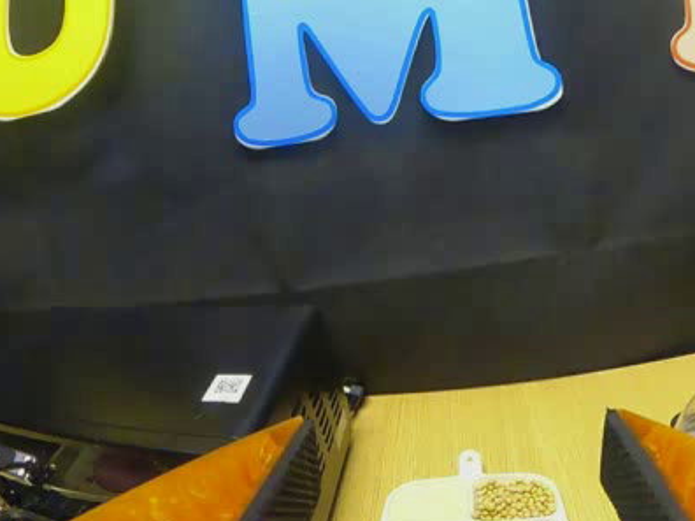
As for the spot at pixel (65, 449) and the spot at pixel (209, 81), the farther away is the spot at pixel (209, 81).
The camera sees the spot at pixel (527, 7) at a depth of 453 millimeters.
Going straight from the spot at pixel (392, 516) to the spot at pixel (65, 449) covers 281 millimeters.
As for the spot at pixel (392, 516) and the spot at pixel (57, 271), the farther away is the spot at pixel (57, 271).
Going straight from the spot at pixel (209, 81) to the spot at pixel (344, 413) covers 406 millimeters.
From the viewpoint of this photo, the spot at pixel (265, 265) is 601 millimeters away.
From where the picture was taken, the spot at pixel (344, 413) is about 566 millimeters away.
